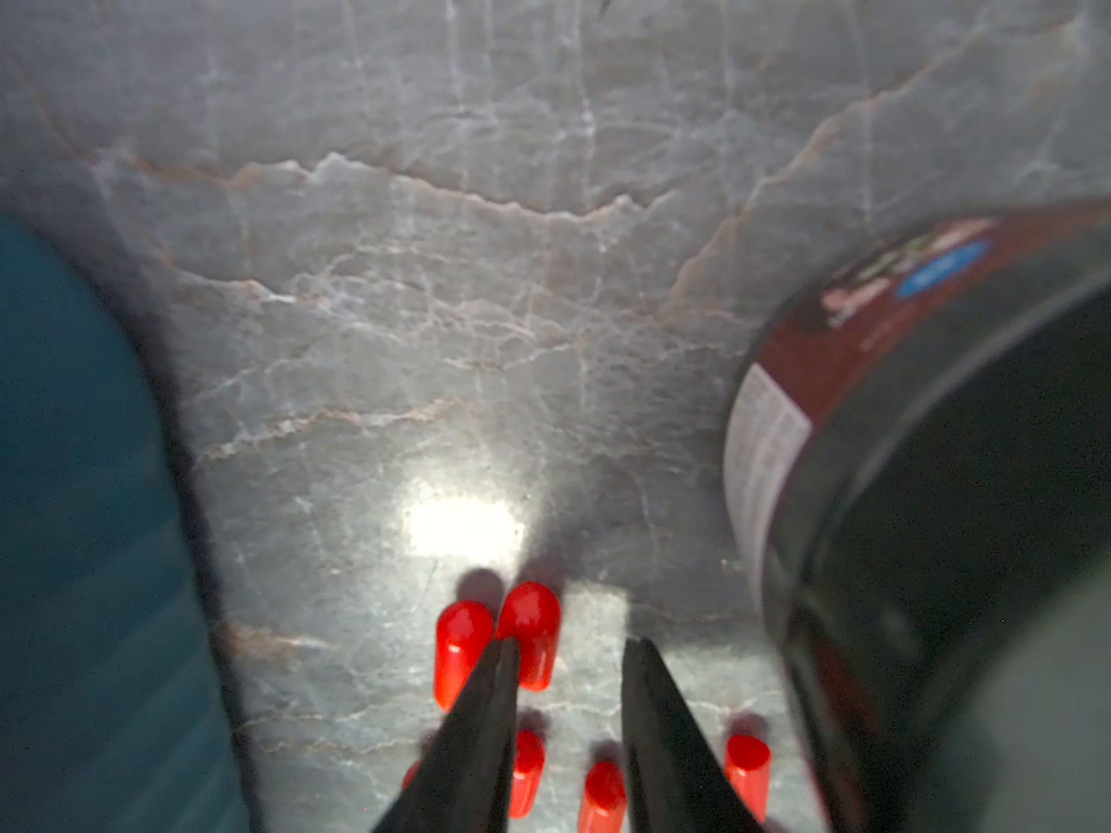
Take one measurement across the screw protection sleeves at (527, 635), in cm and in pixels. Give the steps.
Actual size ~ 1.3 cm
Edge pixels: (496, 629), (558, 641)
Size in the image = sqrt((558 - 496)**2 + (641 - 629)**2) = 63 px
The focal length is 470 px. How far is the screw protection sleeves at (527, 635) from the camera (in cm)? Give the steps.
Distance from the camera = focal length * actual size / size in the image = 470 * 1.3 / 63 = 9.7 cm
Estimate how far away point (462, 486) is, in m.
0.094
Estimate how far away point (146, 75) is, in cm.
7.8
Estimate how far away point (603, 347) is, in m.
0.081
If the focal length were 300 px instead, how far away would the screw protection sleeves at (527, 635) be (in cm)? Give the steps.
Distance from the camera = focal length * actual size / size in the image = 300 * 1.3 / 63 = 6.2 cm
